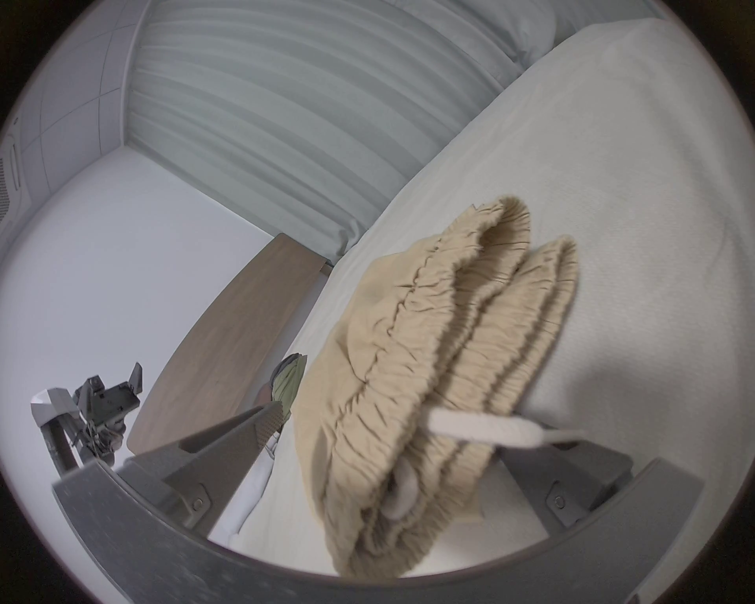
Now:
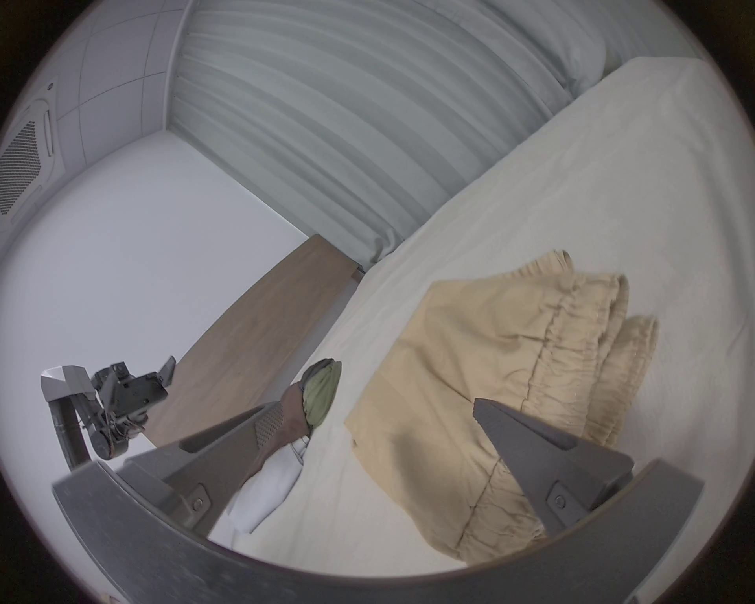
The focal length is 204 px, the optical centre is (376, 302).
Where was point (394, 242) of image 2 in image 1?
[358, 233]
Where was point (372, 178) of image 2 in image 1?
[329, 171]
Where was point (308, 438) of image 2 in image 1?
[279, 433]
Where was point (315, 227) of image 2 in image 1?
[279, 226]
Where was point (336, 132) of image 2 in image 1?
[289, 128]
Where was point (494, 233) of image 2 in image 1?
[434, 206]
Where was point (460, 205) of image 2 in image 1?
[414, 187]
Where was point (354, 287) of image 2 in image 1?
[323, 282]
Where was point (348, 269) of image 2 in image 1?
[317, 264]
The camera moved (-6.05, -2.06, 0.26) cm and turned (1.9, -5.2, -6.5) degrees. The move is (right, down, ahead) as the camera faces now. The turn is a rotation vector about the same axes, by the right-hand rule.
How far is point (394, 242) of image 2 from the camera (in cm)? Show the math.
Same point in image 1: (358, 233)
Lens distortion: small
Without the rotation = (358, 233) rotated by (-1.9, 5.2, 6.5) degrees = (384, 240)
Shift in x = 384 − 394 = -10 px
Pixels from centre = 384 − 376 = 8 px
Depth = (focal length × move right − pixels from centre × move ahead) / shift = (204 × (-6.05) − 8 × 0.26) / (-10) = (-1234.2 − 2.08) / (-10) = -1236.28 / (-10) = 123.6 cm
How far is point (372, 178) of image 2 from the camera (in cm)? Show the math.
Same point in image 1: (329, 171)
Lens distortion: too large to triangulate
Estimated depth ≈ 101.6 cm
